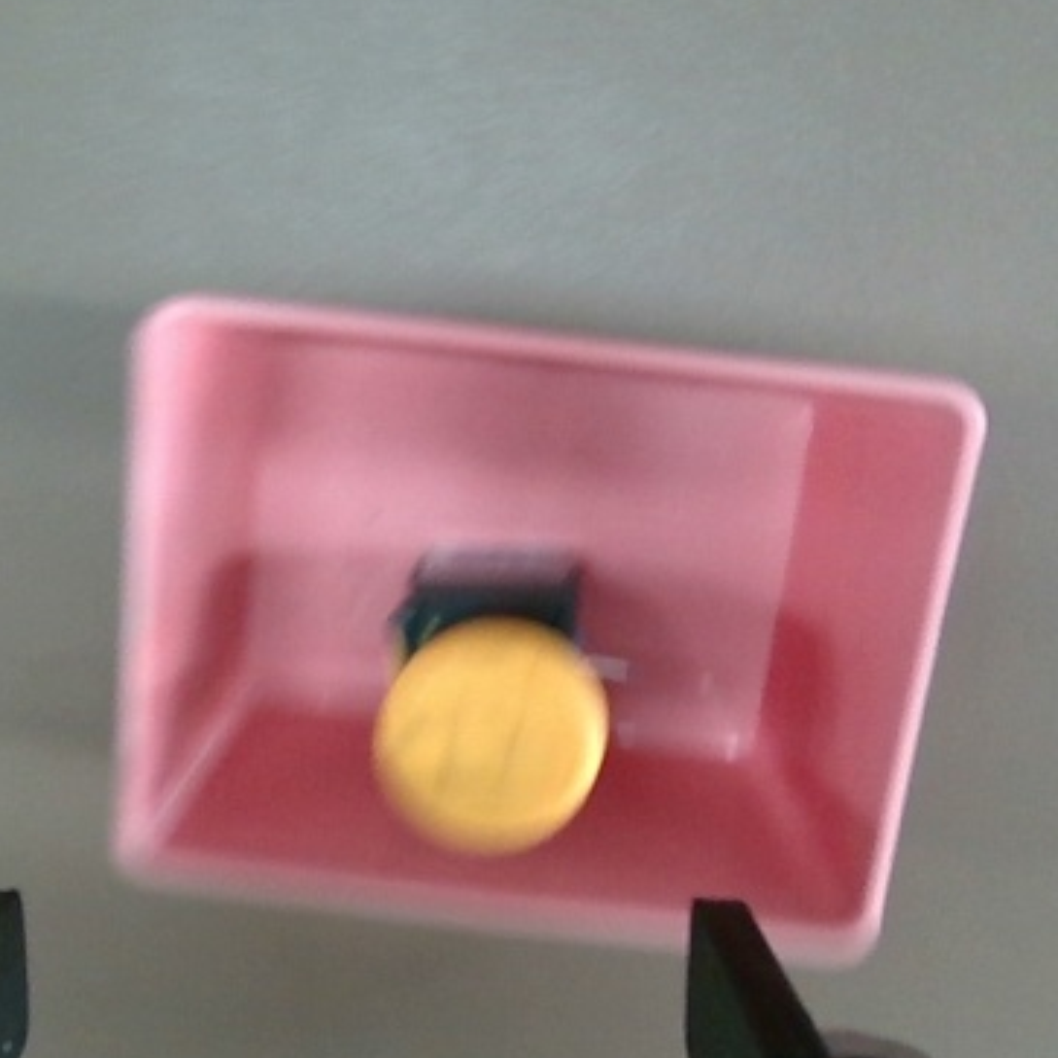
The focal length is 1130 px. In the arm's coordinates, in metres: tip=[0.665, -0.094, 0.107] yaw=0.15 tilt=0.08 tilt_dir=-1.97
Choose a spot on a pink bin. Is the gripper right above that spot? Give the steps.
Pink bin: at (762, 514)
Spot straight below the gripper: (388, 806)
Error right in the picture ≈ 0.083 m
Error up in the picture ≈ 0.040 m
Picture right, in the arm's axes = (cos(yaw), sin(yaw)) = (cos(0.15), sin(0.15)) = (0.989, 0.149)
Picture up, in the arm's axes = (-sin(yaw), cos(yaw)) = (-0.149, 0.989)
Move = error right × picture right + error up × picture up = 0.083 × (0.989, 0.149) + 0.040 × (-0.149, 0.989) = (0.076, 0.052) m
Target = tip + move = (0.665, -0.094) + (0.076, 0.052) = (0.741, -0.042) m
Length of the move = √(0.076² + 0.052²) = 0.092 m
Lined up (within 0.02 m)? 0.092 ≥ 0.02, so no
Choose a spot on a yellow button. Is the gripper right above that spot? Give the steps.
Yellow button: at (496, 715)
Spot straight below the gripper: (388, 806)
Error right in the picture ≈ 0.019 m
Error up in the picture ≈ 0.018 m
Picture right, in the arm's axes = (cos(yaw), sin(yaw)) = (cos(0.15), sin(0.15)) = (0.989, 0.149)
Picture up, in the arm's axes = (-sin(yaw), cos(yaw)) = (-0.149, 0.989)
Move = error right × picture right + error up × picture up = 0.019 × (0.989, 0.149) + 0.018 × (-0.149, 0.989) = (0.016, 0.021) m
Target = tip + move = (0.665, -0.094) + (0.016, 0.021) = (0.681, -0.073) m
Length of the move = √(0.016² + 0.021²) = 0.026 m
Lined up (within 0.02 m)? 0.026 ≥ 0.02, so no
